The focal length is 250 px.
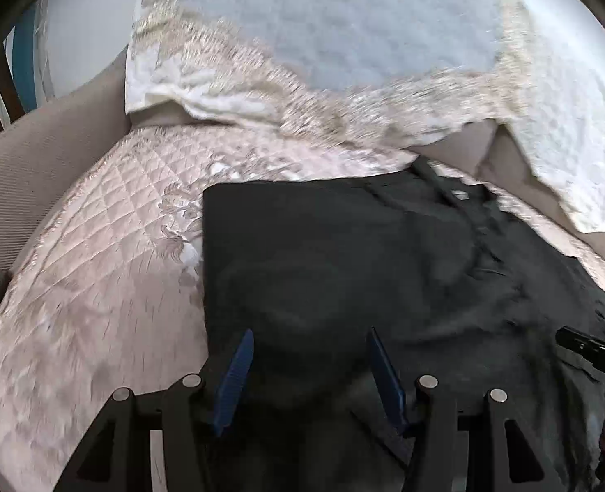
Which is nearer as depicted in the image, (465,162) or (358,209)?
(358,209)

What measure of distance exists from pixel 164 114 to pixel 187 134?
13.4cm

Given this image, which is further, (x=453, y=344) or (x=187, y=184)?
(x=187, y=184)

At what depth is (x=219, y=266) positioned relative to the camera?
0.15 m

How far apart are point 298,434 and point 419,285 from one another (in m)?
0.12

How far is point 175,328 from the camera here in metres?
0.13

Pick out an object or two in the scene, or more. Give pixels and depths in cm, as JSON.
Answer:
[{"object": "black collared shirt", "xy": [353, 250], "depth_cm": 17.2}, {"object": "quilted beige bedcover", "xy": [106, 250], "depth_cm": 15.2}]

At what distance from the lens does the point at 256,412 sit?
10.0 centimetres

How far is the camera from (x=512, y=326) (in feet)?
0.50

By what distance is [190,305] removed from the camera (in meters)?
0.14

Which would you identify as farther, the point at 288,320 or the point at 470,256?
the point at 470,256

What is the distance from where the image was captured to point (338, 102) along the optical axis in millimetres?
362

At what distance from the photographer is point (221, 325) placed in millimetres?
125

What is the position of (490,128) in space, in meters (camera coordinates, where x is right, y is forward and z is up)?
(0.392, 0.384, 0.259)

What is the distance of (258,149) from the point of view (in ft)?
0.94

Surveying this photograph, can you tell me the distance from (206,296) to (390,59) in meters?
0.44

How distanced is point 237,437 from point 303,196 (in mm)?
175

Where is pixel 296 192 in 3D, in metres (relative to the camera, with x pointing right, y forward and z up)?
(-0.005, 0.207, 0.044)
